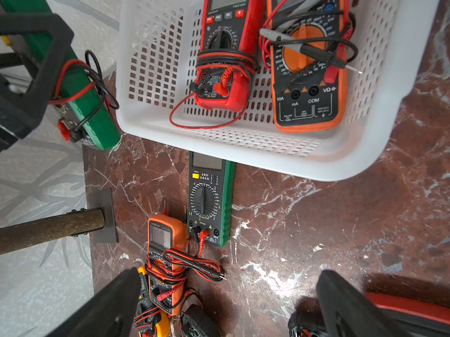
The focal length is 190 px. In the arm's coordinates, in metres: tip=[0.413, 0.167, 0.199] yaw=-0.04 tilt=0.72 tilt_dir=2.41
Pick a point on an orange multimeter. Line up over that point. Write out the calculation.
Orange multimeter: pixel (308, 81)
Spot straight below the gripper: (308, 208)
Error right in the picture ≈ 0.007 m
Error up in the picture ≈ 0.137 m
Picture right, in the arm's axes = (cos(yaw), sin(yaw)) = (cos(-0.04), sin(-0.04)) = (0.999, -0.040)
Picture up, in the arm's axes = (-sin(yaw), cos(yaw)) = (0.040, 0.999)
Move = error right × picture right + error up × picture up = 0.007 × (0.999, -0.040) + 0.137 × (0.040, 0.999) = (0.012, 0.137) m
Target = tip + move = (0.413, 0.167) + (0.012, 0.137) = (0.425, 0.304) m
Distance to move = √(0.012² + 0.137²) = 0.138 m
Lined up before moving (within 0.02 m)? 0.138 ≥ 0.02, so no
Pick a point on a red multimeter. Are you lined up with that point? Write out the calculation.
Red multimeter: pixel (223, 58)
Spot straight below the gripper: (308, 208)
Error right in the picture ≈ -0.087 m
Error up in the picture ≈ 0.175 m
Picture right, in the arm's axes = (cos(yaw), sin(yaw)) = (cos(-0.04), sin(-0.04)) = (0.999, -0.040)
Picture up, in the arm's axes = (-sin(yaw), cos(yaw)) = (0.040, 0.999)
Move = error right × picture right + error up × picture up = -0.087 × (0.999, -0.040) + 0.175 × (0.040, 0.999) = (-0.080, 0.178) m
Target = tip + move = (0.413, 0.167) + (-0.080, 0.178) = (0.333, 0.345) m
Distance to move = √((-0.080)² + 0.178²) = 0.195 m
Lined up (within 0.02 m)? 0.195 ≥ 0.02, so no
